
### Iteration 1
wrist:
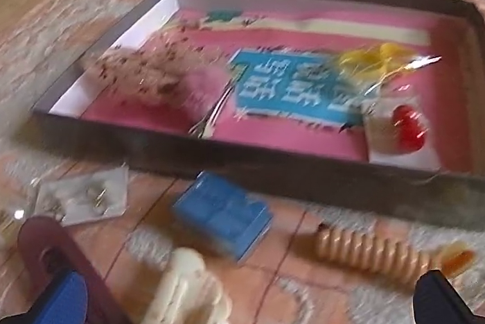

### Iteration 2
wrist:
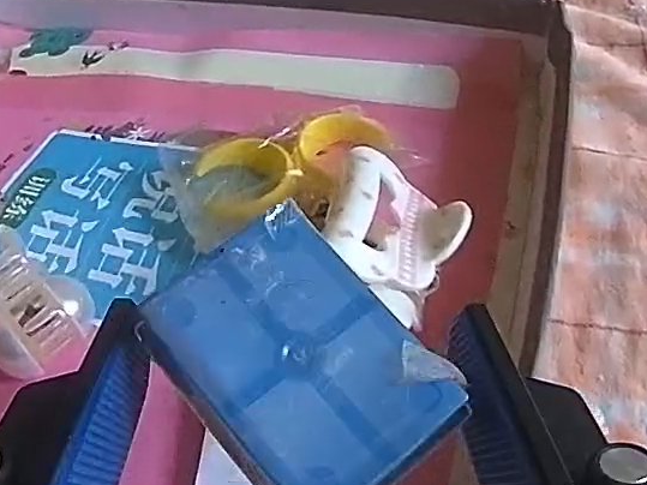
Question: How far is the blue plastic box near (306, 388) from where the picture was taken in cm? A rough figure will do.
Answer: around 9 cm

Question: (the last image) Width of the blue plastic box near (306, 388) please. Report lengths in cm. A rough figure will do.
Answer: around 3 cm

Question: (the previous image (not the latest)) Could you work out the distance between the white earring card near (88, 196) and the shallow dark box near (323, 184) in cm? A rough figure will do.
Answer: around 14 cm

